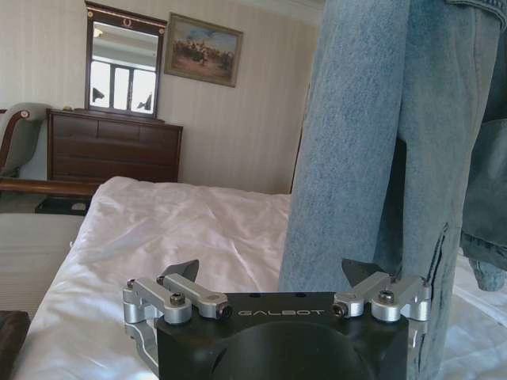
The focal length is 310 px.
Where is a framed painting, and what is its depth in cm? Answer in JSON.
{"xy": [205, 50], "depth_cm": 335.2}
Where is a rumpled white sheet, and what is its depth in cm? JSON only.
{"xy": [175, 230], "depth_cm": 105.9}
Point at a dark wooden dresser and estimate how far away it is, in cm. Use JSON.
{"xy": [111, 150], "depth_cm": 293.0}
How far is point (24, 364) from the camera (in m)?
0.442
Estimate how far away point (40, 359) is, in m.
0.451
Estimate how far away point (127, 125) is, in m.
2.928
